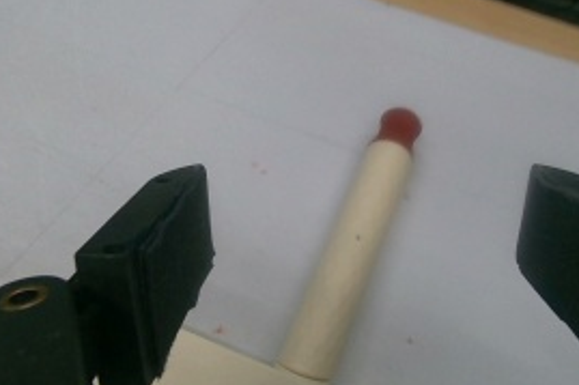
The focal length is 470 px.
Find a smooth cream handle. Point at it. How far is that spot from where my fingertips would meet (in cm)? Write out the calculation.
Where the fingertips would meet: pixel (365, 207), depth ~ 11.2 cm
Smooth cream handle: pixel (315, 343), depth ~ 17.6 cm
Ahead = object depth - fingertip depth = 17.6 - 11.2 = 6.4 cm
Right of the fingertips ~ -1.4 cm
Down from the fingertips ~ 5.5 cm
Straight-line distance = sqrt(ahead**2 + right**2 + down**2) = sqrt(6.4**2 + (-1.4)**2 + 5.5**2) = 8.6 cm
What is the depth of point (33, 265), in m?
0.180
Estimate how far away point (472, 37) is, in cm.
32.6
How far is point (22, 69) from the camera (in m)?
0.245
